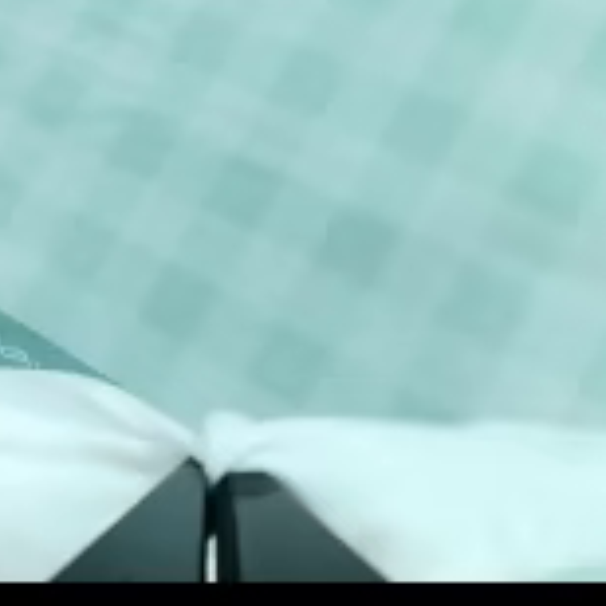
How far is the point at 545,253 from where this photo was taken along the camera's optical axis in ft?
1.603

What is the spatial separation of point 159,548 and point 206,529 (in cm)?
3.8

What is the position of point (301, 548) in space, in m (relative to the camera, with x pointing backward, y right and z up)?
(-0.143, 0.000, -0.039)

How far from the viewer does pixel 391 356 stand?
1.620ft

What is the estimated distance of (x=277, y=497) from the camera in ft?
0.544

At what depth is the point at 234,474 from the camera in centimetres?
18.0

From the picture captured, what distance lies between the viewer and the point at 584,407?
46.3 centimetres

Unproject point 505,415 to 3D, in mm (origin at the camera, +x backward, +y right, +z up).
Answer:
(-472, 102, -57)

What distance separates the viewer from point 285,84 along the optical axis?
0.548 m

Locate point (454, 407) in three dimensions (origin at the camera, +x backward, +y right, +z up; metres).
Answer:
(-0.479, 0.078, -0.054)

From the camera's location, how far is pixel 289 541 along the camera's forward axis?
0.477 feet

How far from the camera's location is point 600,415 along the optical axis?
46.1cm

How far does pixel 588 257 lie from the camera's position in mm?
483
